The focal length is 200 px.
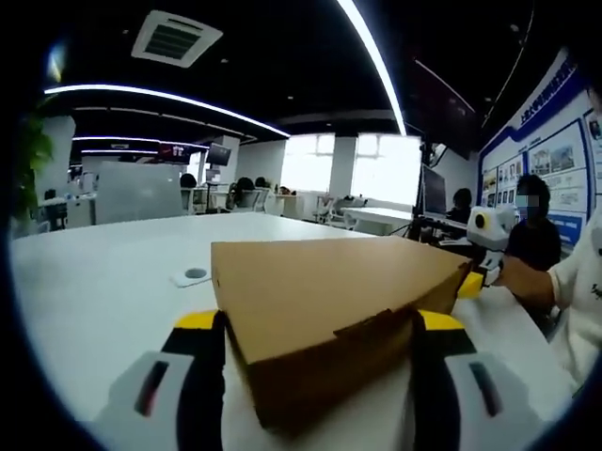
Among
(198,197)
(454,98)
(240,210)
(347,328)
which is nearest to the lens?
(347,328)

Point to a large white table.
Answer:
(102, 281)

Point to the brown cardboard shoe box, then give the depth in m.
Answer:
[324, 292], 0.113 m

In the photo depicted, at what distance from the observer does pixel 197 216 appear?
745mm

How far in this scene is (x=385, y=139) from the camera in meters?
4.322

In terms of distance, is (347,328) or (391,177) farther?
(391,177)

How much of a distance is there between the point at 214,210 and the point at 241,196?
0.568 meters

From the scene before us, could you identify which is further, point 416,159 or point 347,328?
point 416,159

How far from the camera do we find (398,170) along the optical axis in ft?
13.921

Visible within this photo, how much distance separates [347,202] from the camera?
13.756 feet

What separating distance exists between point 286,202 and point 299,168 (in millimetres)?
1302

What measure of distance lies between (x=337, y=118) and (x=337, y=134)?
2.549 ft

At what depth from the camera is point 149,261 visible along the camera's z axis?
275 mm

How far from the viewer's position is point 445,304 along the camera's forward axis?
0.519 ft

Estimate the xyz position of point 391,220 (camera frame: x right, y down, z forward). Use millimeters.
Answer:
(829, -85, 2049)

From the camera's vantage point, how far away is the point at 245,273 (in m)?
0.129

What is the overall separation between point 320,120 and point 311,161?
1.193 metres

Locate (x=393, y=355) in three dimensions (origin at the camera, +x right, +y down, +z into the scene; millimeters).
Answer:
(60, 98, 121)

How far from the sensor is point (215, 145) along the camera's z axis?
112.99 inches
